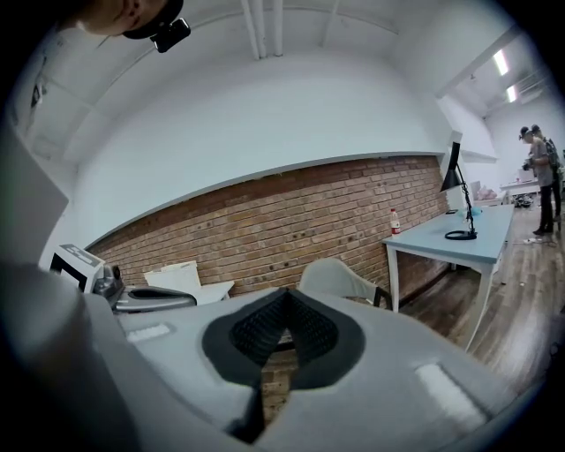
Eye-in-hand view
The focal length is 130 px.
Say the depth of the point at (398, 275).
=> Somewhere near 92.5 centimeters.
Give a pixel on a chair, and its distance along the optical axis in centimeters.
=> (340, 277), 75.0 centimeters
